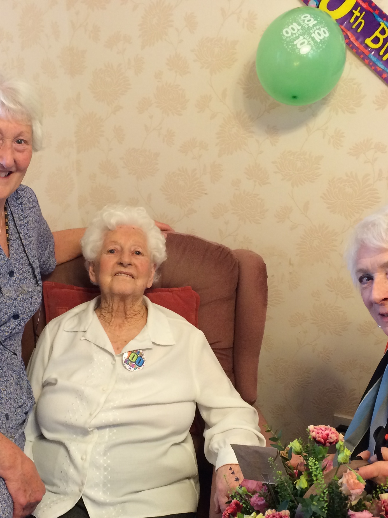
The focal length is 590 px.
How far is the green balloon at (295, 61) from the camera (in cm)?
184.2
